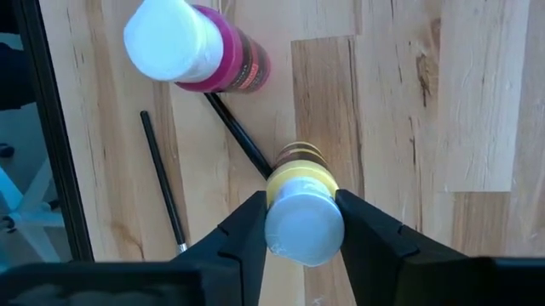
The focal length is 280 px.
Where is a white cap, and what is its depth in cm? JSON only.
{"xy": [303, 221], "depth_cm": 9.0}
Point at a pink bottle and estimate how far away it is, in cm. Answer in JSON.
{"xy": [190, 50], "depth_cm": 8.8}
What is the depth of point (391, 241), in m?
0.064
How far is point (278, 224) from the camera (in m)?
0.091
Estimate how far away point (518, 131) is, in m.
0.164
